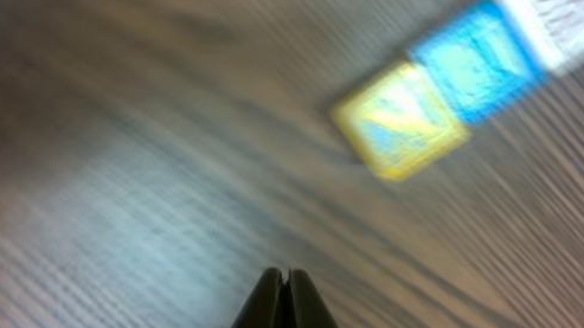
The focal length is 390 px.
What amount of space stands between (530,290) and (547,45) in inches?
4.14

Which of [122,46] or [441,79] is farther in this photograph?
[122,46]

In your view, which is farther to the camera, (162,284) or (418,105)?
(162,284)

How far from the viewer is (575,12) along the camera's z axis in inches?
4.54

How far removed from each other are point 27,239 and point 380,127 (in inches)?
6.60

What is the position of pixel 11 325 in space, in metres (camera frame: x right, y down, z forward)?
(-0.138, 0.079, 0.187)

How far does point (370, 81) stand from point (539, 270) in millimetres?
107

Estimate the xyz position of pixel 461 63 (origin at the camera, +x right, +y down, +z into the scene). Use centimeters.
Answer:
(5.3, -3.2, 12.0)

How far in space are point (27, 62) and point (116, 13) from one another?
0.150 feet

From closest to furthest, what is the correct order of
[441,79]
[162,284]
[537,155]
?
[441,79] < [537,155] < [162,284]

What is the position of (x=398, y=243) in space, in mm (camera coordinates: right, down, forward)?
(45, 34, 166)

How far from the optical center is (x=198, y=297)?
0.582 ft

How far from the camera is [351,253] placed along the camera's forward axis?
168 millimetres

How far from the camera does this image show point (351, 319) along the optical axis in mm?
175

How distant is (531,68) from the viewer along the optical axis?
120mm

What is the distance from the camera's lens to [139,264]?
0.577 ft

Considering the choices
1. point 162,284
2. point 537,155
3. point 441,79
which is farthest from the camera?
point 162,284

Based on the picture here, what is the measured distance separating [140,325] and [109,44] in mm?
129

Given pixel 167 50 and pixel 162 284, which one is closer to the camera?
pixel 167 50

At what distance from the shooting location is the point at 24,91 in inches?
6.37

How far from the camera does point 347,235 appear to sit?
6.56 inches

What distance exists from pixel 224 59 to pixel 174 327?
125mm

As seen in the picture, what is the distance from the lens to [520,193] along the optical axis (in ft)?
0.518
